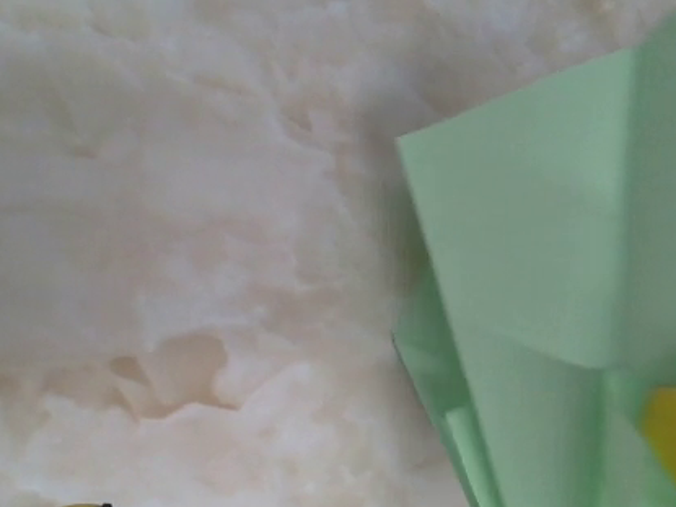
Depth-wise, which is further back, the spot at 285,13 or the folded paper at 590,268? The spot at 285,13
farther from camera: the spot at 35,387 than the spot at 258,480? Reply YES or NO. NO
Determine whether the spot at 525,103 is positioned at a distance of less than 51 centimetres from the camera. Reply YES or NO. YES
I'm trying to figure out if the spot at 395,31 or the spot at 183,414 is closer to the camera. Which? The spot at 183,414
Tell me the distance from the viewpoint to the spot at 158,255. Approx. 20.8 centimetres
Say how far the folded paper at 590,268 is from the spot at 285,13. Approx. 14.9 centimetres
